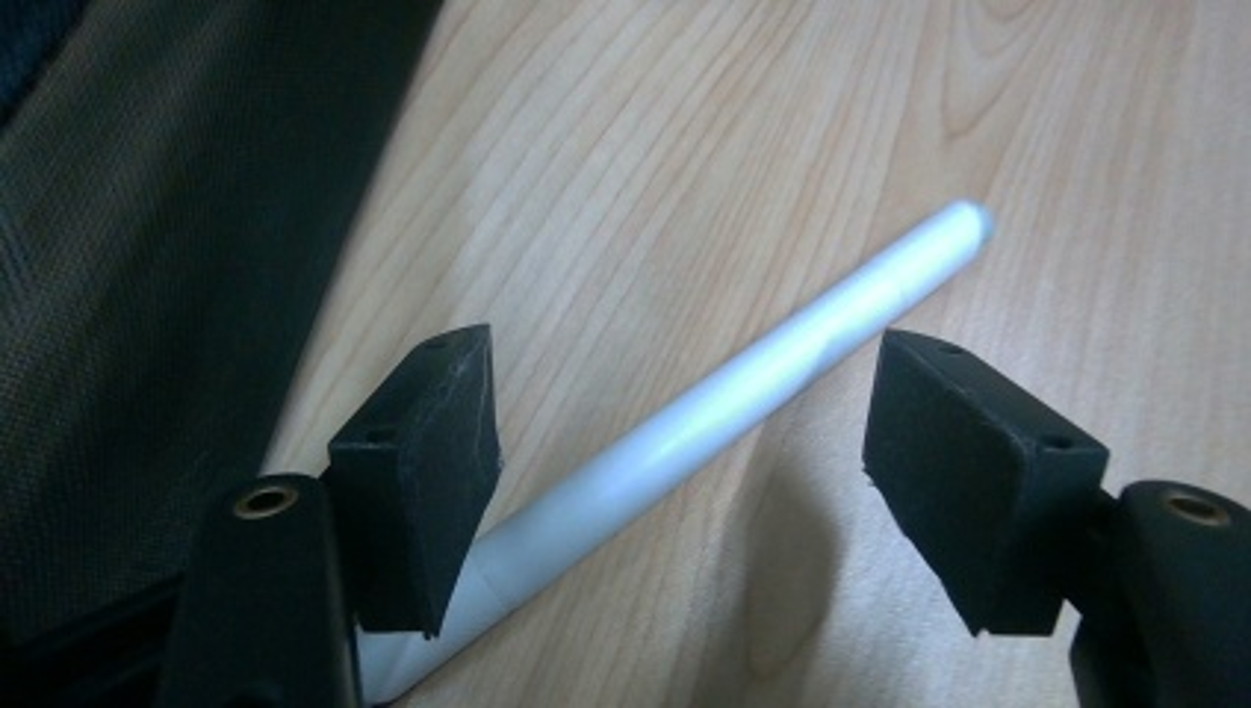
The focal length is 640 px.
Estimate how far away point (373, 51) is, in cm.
16.0
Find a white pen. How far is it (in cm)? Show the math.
Location: (709, 429)
Edges: (647, 419), (688, 474)
Apparent size = sqrt((688 - 647)**2 + (474 - 419)**2) = 69 px
Real size ~ 1.2 cm
Distance from the camera = focal length * real size / apparent size = 640 * 1.2 / 69 = 11.1 cm
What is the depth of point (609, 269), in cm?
13.6
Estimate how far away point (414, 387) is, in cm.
7.9
